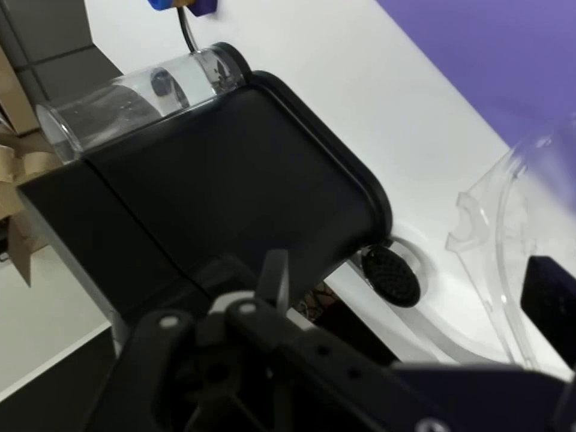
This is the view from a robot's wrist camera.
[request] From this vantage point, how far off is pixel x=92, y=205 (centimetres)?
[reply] 43 centimetres
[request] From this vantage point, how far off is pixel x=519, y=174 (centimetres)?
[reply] 37 centimetres
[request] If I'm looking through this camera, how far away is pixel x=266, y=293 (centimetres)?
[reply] 13 centimetres
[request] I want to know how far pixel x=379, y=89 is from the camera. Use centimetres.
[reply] 44 centimetres
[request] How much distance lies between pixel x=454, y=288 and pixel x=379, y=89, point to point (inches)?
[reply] 10 inches
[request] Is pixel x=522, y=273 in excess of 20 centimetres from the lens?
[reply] Yes
